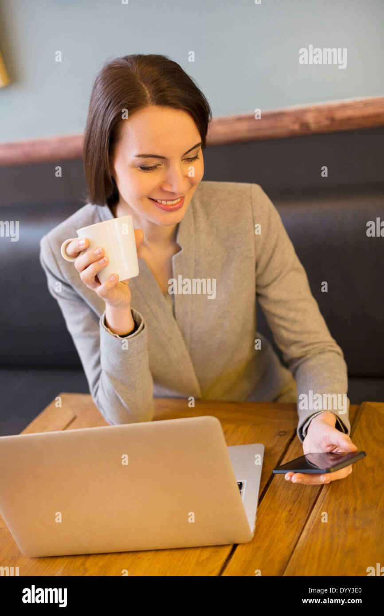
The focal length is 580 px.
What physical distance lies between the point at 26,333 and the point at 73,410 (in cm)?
86

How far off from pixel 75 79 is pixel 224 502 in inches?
65.7

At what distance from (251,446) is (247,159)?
3.60ft

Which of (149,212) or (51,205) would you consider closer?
(149,212)

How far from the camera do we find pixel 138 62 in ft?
3.73

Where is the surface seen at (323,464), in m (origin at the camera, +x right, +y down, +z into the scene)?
(0.20, 0.24, 0.88)

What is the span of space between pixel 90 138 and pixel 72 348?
1039mm

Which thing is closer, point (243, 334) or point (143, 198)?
point (143, 198)

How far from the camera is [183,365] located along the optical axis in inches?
53.9

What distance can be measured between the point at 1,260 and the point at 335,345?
49.9 inches

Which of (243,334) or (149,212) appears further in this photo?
(243,334)

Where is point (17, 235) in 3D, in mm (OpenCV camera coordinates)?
(-602, -251, 1989)

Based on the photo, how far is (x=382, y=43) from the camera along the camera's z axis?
1708 mm

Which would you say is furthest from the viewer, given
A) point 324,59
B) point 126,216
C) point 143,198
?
point 324,59

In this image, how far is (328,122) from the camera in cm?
177

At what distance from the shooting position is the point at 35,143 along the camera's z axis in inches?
81.9

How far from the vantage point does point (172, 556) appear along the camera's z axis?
83cm

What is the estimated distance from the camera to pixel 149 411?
48.5 inches

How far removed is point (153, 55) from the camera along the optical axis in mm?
1153

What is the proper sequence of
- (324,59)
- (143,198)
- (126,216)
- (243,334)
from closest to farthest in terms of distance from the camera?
(126,216) < (143,198) < (243,334) < (324,59)

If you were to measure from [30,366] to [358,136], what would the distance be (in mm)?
1404

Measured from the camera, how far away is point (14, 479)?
81cm

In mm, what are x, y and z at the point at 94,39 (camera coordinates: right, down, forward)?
(-327, -897, 1932)
